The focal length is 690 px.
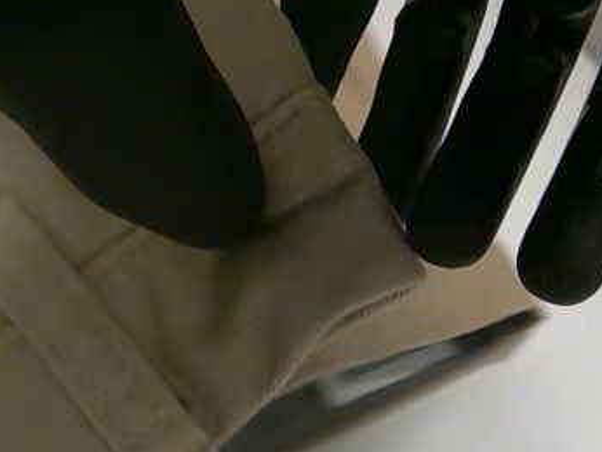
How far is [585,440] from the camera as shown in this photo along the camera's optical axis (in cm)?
29.4

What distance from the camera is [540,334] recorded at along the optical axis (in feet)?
1.066

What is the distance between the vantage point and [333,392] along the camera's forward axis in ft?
0.797

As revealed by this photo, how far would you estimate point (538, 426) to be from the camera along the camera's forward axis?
0.284m

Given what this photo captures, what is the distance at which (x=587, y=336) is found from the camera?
0.346 meters

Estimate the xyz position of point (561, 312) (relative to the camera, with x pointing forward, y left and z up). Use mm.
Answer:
(347, -136, -45)

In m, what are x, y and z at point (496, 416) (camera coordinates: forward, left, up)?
(0.276, -0.082, -0.080)

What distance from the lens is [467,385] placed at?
27.8cm

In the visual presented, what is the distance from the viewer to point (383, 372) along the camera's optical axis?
260 millimetres

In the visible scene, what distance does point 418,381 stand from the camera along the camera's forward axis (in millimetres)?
266

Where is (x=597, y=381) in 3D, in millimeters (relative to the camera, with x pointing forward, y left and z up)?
(327, -148, -78)

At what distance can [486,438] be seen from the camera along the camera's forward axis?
265mm
